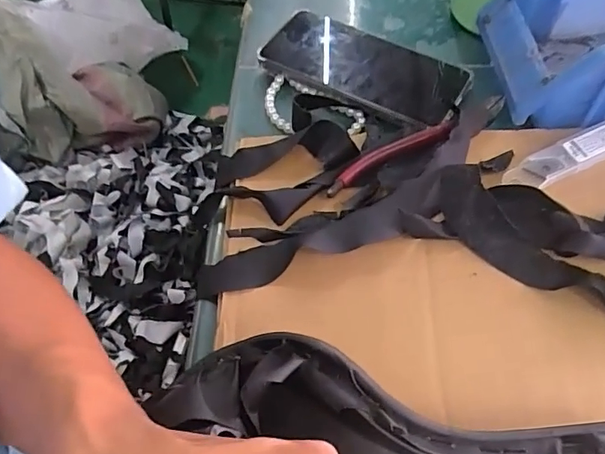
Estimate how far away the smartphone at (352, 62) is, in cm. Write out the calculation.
Edges: (272, 36), (457, 106)
Actual size across the line of sight ≈ 15.9 cm
Apparent size = √((457 - 272)² + (106 - 36)²) = 198 px
Focal length ≈ 480 px
Depth = focal length · actual size / apparent size = 480 · 15.9 / 198 = 38.5 cm
